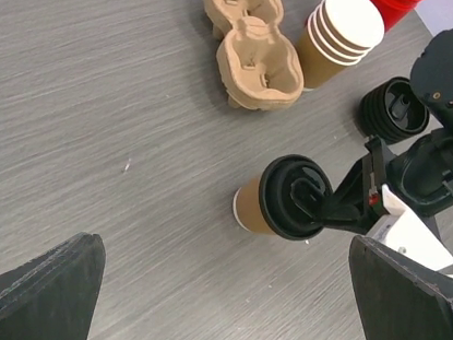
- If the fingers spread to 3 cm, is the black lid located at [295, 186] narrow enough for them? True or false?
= False.
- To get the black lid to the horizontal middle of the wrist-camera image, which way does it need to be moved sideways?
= left
